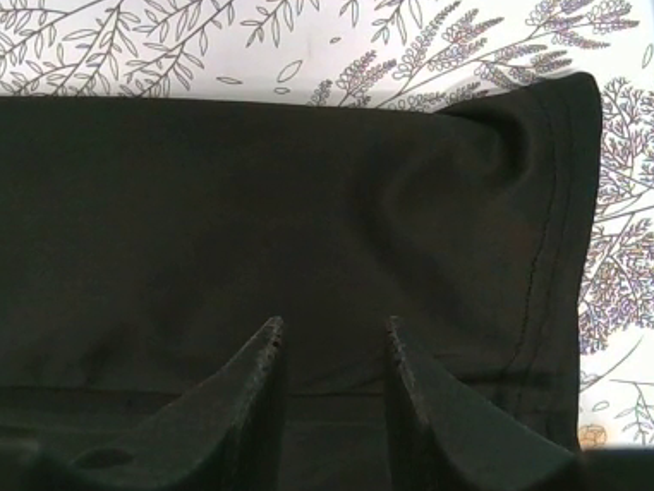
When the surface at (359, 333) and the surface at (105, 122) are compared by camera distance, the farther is the surface at (359, 333).
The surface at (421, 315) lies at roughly 23.9 cm from the camera.
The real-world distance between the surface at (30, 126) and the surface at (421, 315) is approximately 14.1 cm.
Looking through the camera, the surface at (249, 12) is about 19.2 cm away.
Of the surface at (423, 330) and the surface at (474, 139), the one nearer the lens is the surface at (474, 139).
